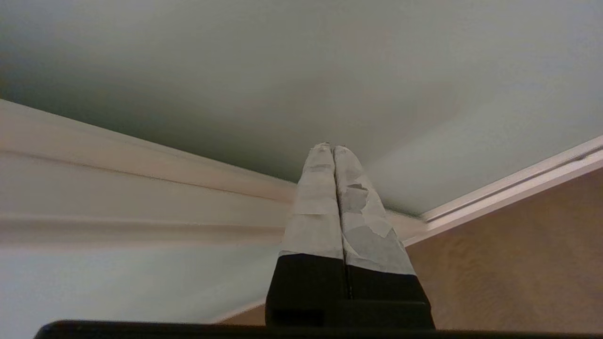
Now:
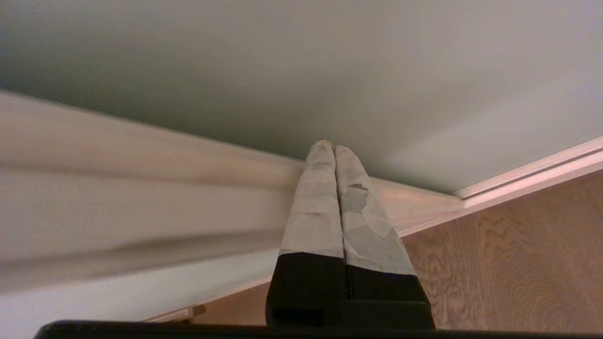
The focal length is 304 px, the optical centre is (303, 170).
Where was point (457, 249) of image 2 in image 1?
[424, 270]
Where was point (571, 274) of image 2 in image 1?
[523, 289]
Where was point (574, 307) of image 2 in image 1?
[528, 319]
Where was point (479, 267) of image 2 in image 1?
[444, 286]
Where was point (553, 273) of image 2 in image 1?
[509, 288]
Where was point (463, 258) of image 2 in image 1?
[430, 278]
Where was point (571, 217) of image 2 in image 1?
[519, 236]
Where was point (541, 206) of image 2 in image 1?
[495, 227]
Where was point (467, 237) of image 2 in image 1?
[432, 258]
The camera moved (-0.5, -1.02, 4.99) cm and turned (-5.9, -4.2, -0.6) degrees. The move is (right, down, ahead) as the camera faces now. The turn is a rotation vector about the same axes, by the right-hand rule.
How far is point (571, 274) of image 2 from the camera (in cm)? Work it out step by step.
Same point in image 1: (523, 289)
Lens distortion: small
Without the rotation = (523, 289) rotated by (5.9, 4.2, 0.6) degrees = (549, 262)
Parallax in x = 549 - 571 = -22 px
Pixels from centre = 549 - 303 = 246 px
Depth = (focal length * move right - pixels from centre * move ahead) / parallax = (304 * (-0.5) - 246 * 4.99) / (-22) = (-152 - 1227.54) / (-22) = -1379.54 / (-22) = 62.7 cm
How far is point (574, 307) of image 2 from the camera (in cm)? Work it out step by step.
Same point in image 1: (528, 319)
Lens distortion: small
Without the rotation = (528, 319) rotated by (5.9, 4.2, 0.6) degrees = (552, 292)
Parallax in x = 552 - 574 = -22 px
Pixels from centre = 552 - 303 = 249 px
Depth = (focal length * move right - pixels from centre * move ahead) / parallax = (304 * (-0.5) - 249 * 4.99) / (-22) = (-152 - 1242.51) / (-22) = -1394.51 / (-22) = 63.4 cm
